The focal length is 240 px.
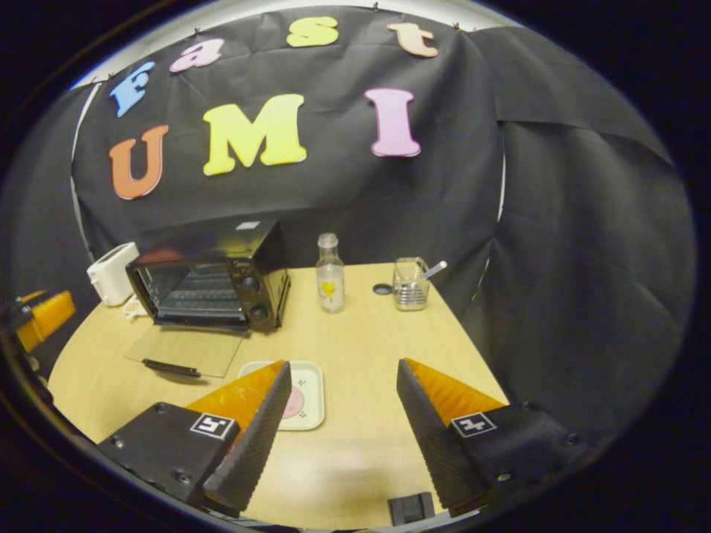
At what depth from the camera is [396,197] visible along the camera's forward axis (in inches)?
29.97

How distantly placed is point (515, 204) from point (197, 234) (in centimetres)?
102.5

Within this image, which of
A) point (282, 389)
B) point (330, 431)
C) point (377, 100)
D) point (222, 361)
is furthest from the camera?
point (377, 100)

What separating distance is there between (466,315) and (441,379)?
3.525ft

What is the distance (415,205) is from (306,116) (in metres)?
0.502

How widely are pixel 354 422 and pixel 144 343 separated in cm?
51.0

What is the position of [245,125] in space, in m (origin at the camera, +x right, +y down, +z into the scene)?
(-0.349, -0.532, 0.592)

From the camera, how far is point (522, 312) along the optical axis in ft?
2.300

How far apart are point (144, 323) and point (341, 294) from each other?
0.548 metres

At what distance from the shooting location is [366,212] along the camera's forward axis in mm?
772

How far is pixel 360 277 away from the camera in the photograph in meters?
0.671

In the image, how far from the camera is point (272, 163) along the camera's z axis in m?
0.666

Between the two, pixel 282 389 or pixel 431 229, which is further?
pixel 431 229

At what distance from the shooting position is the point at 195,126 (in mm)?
542

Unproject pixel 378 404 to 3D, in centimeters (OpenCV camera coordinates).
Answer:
(3.7, 23.1, 29.8)

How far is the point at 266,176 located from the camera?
679mm

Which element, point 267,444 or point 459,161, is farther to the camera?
point 459,161

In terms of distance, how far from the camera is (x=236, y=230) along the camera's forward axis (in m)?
0.509

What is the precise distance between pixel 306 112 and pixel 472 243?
809 millimetres

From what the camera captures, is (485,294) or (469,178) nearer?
(469,178)

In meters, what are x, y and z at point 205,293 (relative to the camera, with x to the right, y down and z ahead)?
(-0.362, 0.073, 0.493)

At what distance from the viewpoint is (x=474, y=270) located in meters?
0.925

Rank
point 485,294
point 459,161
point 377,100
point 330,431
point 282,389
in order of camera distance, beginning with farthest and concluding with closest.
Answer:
point 485,294, point 459,161, point 377,100, point 330,431, point 282,389
